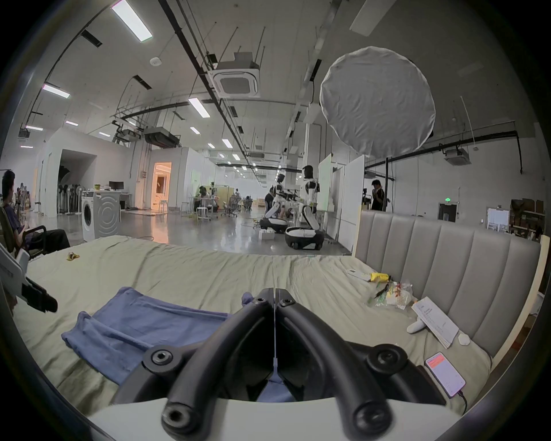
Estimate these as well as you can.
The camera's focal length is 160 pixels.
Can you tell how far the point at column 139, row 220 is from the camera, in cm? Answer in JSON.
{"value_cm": 407.6}
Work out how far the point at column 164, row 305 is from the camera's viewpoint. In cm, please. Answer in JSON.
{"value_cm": 38.5}
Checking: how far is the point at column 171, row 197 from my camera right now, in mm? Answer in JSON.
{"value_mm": 6059}
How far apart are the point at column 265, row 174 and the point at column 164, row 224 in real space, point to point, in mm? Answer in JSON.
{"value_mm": 4571}
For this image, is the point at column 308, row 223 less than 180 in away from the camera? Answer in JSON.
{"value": true}
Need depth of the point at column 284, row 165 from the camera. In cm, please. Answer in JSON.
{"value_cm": 716.0}
